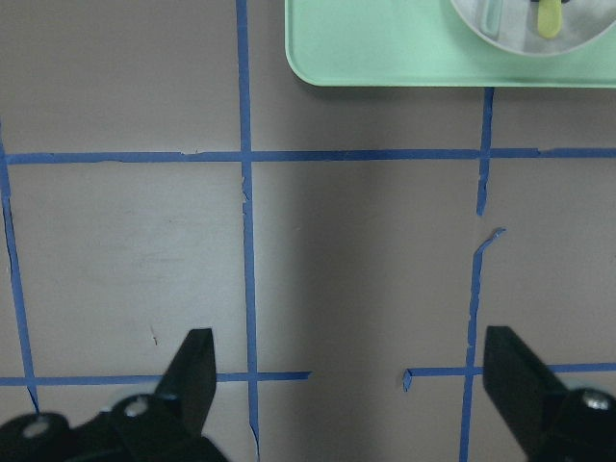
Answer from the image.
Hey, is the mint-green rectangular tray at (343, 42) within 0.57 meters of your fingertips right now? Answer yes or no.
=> Yes.
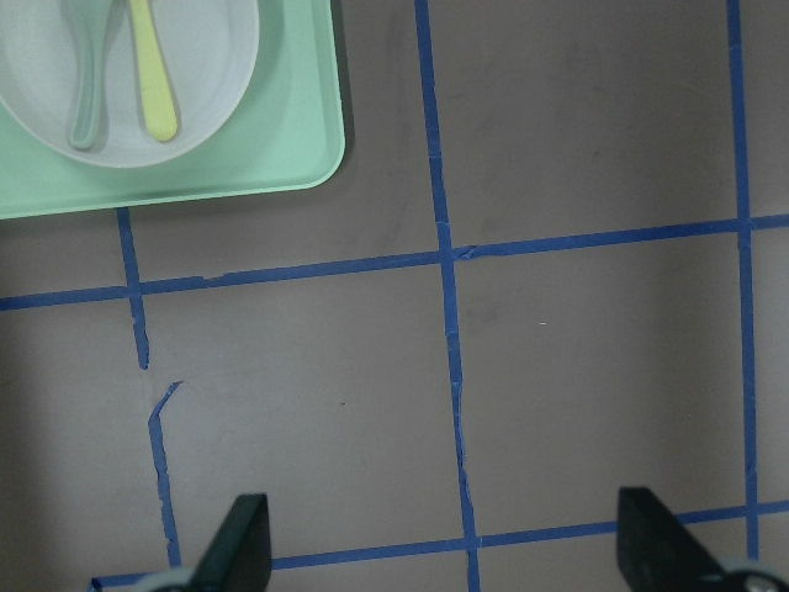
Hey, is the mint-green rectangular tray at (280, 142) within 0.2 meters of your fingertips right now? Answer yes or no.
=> No.
